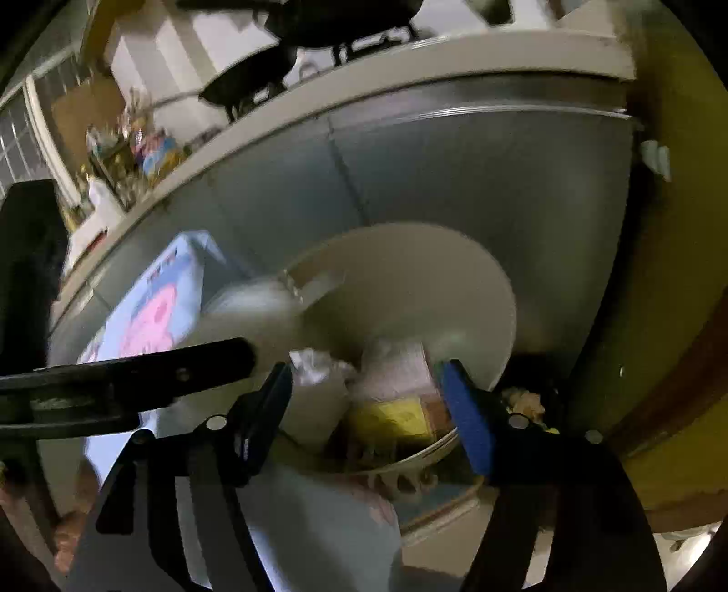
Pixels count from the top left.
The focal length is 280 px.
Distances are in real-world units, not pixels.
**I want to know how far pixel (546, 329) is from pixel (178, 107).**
roughly 1522 millimeters

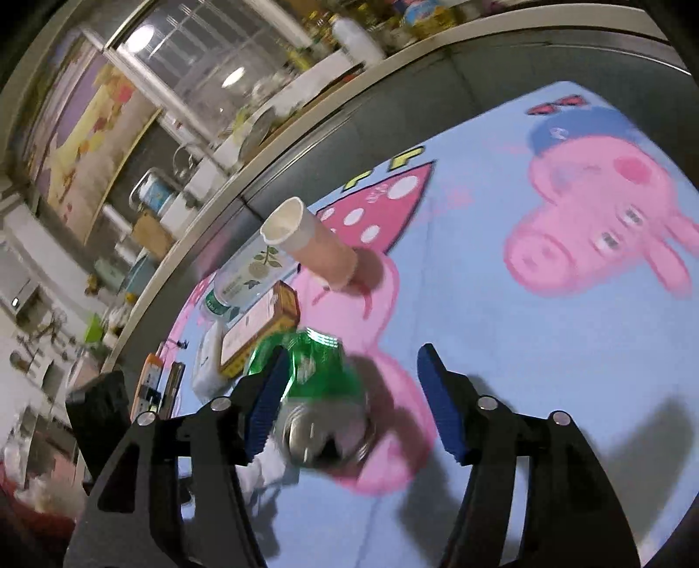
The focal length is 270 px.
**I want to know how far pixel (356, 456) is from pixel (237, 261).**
roughly 291 millimeters

